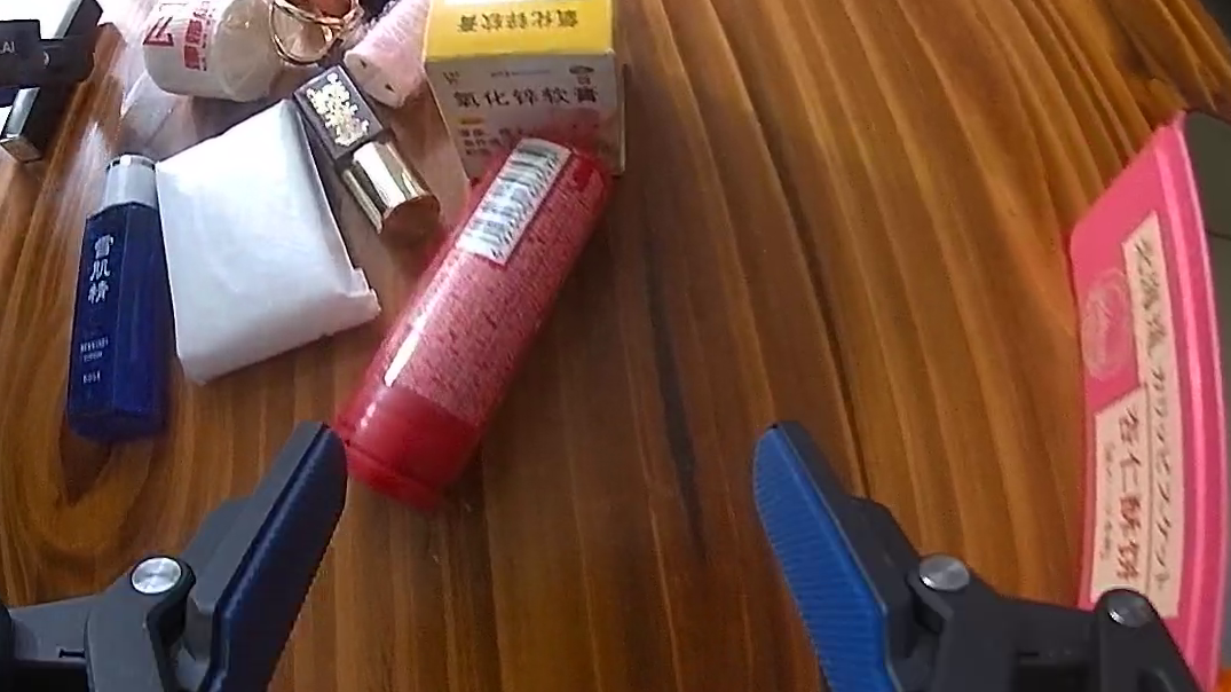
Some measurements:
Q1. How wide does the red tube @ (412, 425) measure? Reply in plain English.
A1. Probably around 2.7 centimetres.

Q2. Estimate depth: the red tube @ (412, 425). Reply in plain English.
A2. Depth: 13.7 centimetres.

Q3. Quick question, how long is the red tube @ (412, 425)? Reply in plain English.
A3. It's about 8.6 centimetres long.

